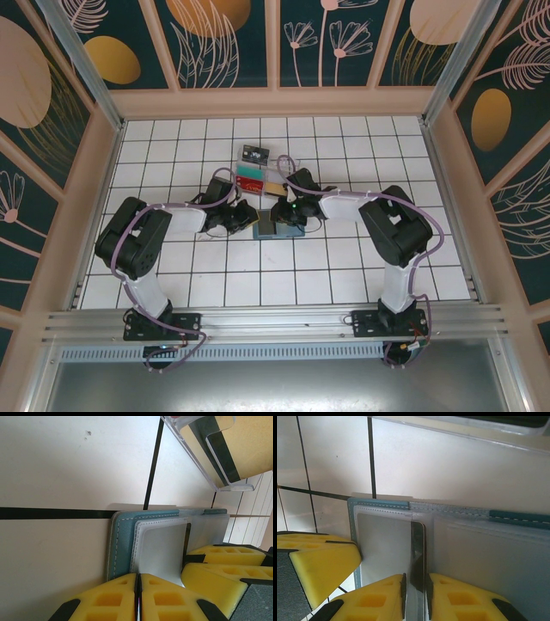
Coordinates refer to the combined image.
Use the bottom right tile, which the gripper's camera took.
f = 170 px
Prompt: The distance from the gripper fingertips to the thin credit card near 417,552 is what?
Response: roughly 1.6 cm

